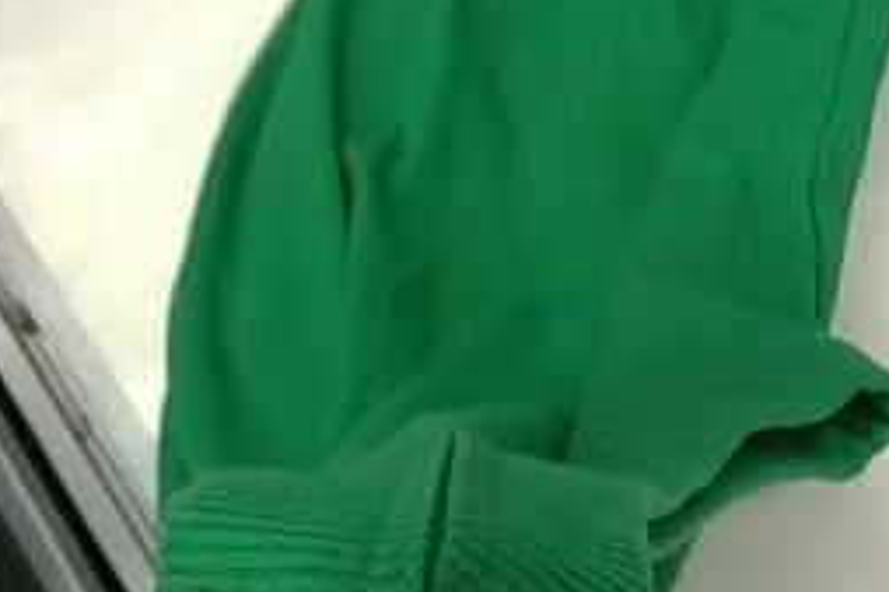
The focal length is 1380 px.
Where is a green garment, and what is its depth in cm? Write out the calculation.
Position in the image: (502, 306)
Edge pixels: (230, 122), (854, 178)
Size in pixels = sqrt((854 - 230)^2 + (178 - 122)^2) = 627 px
Actual size ≈ 17.5 cm
Depth = focal length * actual size / size in pixels = 1380 * 17.5 / 627 = 38.5 cm
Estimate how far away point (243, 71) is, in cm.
43.1
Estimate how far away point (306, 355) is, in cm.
38.1
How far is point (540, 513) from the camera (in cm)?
12.1
